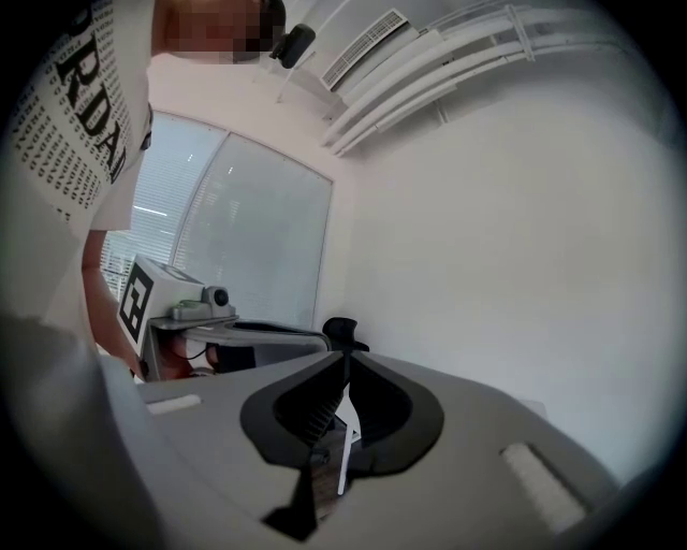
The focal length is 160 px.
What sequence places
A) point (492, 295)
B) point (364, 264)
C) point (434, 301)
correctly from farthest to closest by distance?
point (364, 264), point (434, 301), point (492, 295)

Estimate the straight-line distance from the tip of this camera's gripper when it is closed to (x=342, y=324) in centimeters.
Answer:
111.4

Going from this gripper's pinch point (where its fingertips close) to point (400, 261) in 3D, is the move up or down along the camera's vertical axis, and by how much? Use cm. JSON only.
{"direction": "up", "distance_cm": 12.2}

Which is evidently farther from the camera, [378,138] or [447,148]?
[378,138]

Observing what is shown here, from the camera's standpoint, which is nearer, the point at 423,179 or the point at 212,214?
the point at 212,214

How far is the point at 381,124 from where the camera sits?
1142mm

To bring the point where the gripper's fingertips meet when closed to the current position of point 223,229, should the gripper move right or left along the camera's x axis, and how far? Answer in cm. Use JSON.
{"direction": "left", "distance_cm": 85.3}

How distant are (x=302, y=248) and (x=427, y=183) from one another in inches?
44.11

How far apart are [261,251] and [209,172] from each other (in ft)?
2.49

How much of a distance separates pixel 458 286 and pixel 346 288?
0.99 metres

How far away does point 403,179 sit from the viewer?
121.9 cm

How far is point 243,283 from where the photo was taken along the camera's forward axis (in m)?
1.05

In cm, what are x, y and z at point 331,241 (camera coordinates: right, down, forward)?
(-12.3, -28.5, 152.0)

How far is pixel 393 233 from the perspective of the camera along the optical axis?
4.010 feet

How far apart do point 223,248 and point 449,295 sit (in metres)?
1.48

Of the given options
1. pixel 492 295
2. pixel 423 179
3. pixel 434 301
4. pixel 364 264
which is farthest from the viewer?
pixel 364 264

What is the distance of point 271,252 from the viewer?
3.889 ft

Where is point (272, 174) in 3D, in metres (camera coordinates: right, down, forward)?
(-0.616, -0.827, 1.199)

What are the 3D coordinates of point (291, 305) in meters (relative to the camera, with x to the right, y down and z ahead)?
(-0.427, 0.280, 1.261)

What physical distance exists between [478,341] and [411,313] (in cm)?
42.5

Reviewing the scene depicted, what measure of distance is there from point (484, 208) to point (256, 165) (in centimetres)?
166.4

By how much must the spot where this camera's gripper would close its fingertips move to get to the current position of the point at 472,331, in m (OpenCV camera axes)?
(0.671, 0.258, 0.570)

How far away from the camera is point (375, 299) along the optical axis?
125.2cm

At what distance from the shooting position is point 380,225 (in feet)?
4.43

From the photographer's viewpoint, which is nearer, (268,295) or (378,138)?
(268,295)

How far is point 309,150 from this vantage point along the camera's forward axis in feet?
4.67

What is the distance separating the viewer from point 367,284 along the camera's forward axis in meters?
1.34
